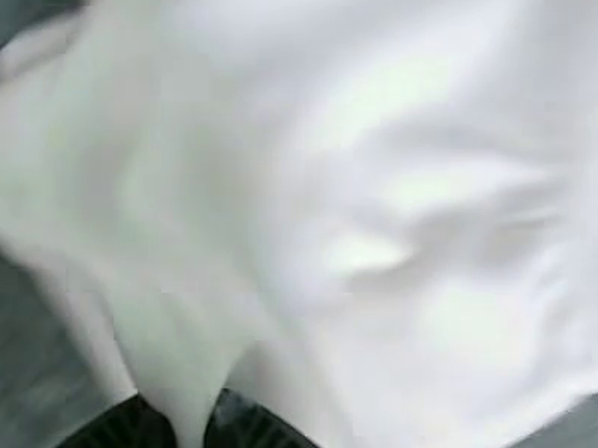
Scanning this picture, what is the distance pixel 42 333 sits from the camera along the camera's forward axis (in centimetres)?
15.2

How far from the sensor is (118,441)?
0.106 metres

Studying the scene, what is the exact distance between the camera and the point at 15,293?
152 millimetres

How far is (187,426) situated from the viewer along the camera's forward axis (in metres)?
0.117

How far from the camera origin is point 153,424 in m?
0.111

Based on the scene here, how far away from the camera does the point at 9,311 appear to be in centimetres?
15.1

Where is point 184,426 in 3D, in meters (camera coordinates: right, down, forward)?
(-0.020, 0.036, 0.117)

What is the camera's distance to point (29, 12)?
0.584ft

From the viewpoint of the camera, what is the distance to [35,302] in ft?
0.502

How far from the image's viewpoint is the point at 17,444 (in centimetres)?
14.5
